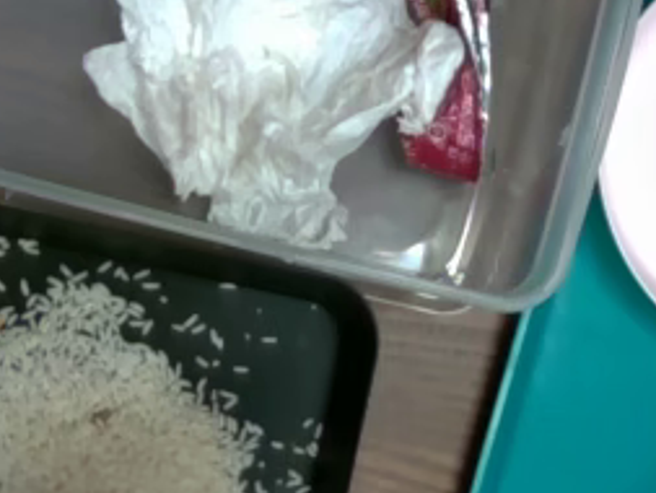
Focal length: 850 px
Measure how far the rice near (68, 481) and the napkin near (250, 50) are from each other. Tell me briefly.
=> They're about 7.4 inches apart.
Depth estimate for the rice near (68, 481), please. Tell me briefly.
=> The depth is 13.5 inches.
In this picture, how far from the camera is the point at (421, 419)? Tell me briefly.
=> Estimated at 14.4 inches.
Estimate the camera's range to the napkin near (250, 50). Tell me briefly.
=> Around 13.2 inches.
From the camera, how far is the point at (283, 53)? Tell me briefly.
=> Depth: 13.4 inches.
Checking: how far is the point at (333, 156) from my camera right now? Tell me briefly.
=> I'd say 13.3 inches.
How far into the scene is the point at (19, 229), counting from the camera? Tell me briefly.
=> Maybe 13.7 inches.
